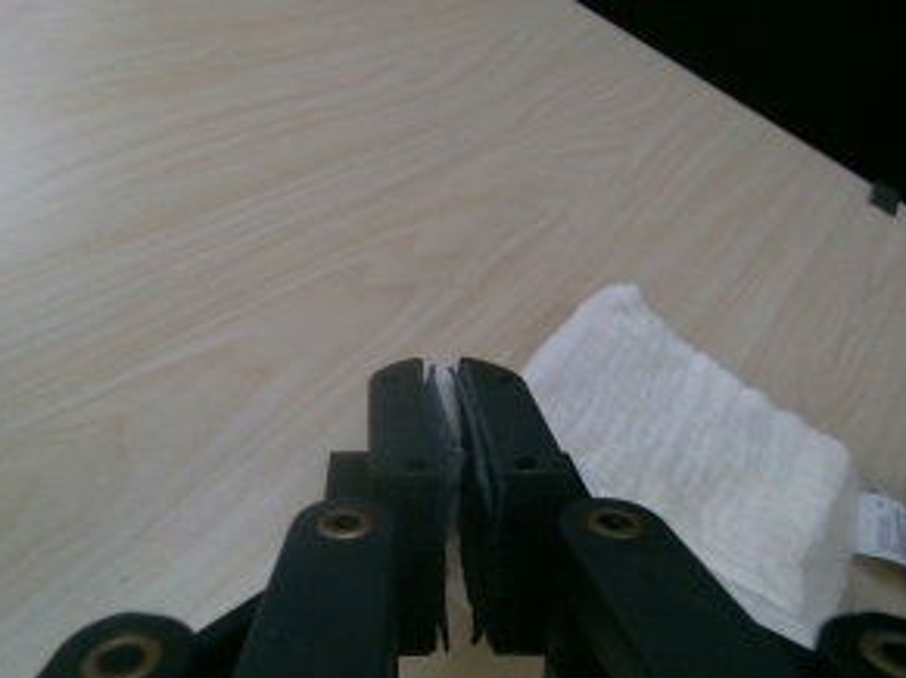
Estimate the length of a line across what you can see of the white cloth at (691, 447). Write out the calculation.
Real size ~ 14.7 cm
Opposite edges: (550, 339), (849, 569)
Size in pixels = sqrt((849 - 550)**2 + (569 - 339)**2) = 377 px
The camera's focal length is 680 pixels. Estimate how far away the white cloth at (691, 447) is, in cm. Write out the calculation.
Distance from the camera = focal length * real size / size in pixels = 680 * 14.7 / 377 = 26.5 cm
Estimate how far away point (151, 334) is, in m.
0.239
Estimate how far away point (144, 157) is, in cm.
29.7
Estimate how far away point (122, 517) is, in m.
0.196
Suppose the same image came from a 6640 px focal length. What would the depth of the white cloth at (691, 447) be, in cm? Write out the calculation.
Distance from the camera = focal length * real size / size in pixels = 6640 * 14.7 / 377 = 258.9 cm
